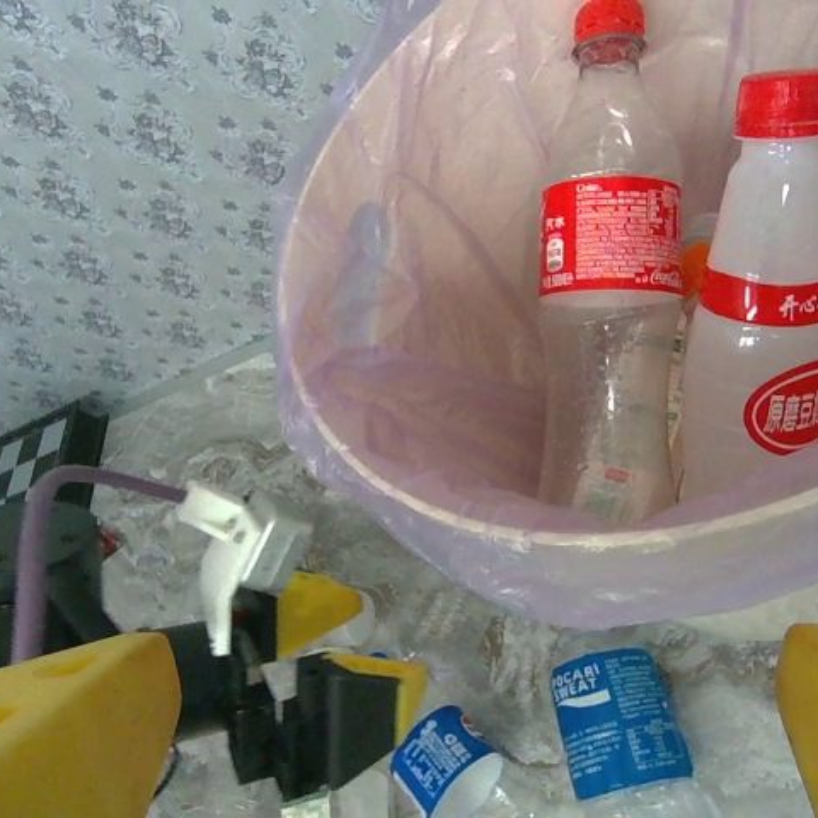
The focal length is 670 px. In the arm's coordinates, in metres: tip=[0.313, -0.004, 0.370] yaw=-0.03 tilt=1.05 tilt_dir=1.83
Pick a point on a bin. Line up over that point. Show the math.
Bin: pixel (486, 546)
Spot straight below the gripper: (769, 766)
Error right in the image ≈ -0.028 m
Error up in the image ≈ 0.042 m
Image right, in the arm's axes = (cos(yaw), sin(yaw)) = (cos(-0.03), sin(-0.03)) = (1.000, -0.030)
Image up, in the arm's axes = (-sin(yaw), cos(yaw)) = (0.030, 1.000)
Move = error right × image right + error up × image up = -0.028 × (1.000, -0.030) + 0.042 × (0.030, 1.000) = (-0.027, 0.043) m
Target = tip + move = (0.313, -0.004) + (-0.027, 0.043) = (0.286, 0.039) m
Distance to move = √((-0.027)² + 0.043²) = 0.051 m
Lined up already (within 0.02 m)? 0.051 ≥ 0.02, so no
